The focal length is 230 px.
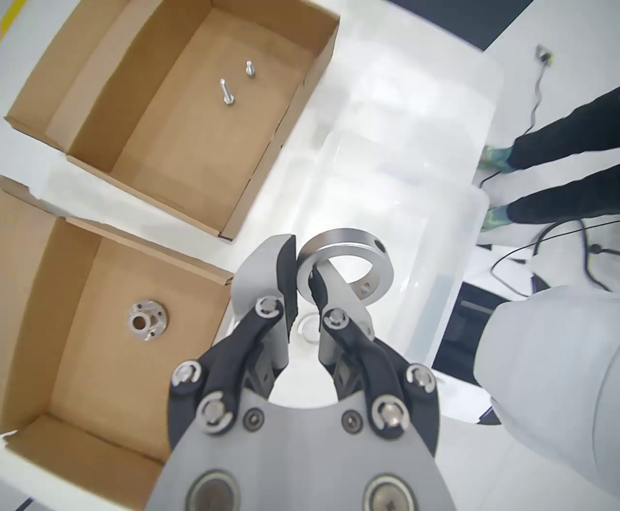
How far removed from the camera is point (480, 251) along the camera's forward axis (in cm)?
107.4

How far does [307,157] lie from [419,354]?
30.2 centimetres

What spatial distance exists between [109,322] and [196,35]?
449 millimetres

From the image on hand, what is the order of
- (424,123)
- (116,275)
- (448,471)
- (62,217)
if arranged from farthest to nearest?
(448,471)
(424,123)
(116,275)
(62,217)

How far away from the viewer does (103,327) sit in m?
0.318

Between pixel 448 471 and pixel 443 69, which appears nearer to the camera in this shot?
pixel 443 69

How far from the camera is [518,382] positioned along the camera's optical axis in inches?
10.61

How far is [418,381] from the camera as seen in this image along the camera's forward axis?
2.80 inches

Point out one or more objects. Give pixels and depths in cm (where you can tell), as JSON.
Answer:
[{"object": "hub box", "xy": [96, 368], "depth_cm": 31.4}, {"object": "clear bin", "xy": [436, 233]}, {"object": "bolt box", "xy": [193, 142], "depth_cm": 32.9}, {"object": "flanged hub", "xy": [147, 320], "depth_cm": 29.8}, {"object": "steel collar", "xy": [339, 241], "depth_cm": 11.9}]

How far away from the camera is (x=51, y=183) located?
1.042 feet

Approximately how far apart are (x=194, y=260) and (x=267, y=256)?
22.5cm

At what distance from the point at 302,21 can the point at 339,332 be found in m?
0.413

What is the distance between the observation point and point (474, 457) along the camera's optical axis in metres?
1.092

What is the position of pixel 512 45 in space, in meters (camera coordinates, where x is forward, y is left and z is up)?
(1.185, -1.240, 1.257)

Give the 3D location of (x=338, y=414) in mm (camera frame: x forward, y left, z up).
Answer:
(60, -10, -42)

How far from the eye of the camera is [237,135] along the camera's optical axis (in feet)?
1.090

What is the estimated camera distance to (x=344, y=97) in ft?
1.137

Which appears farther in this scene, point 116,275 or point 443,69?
point 443,69
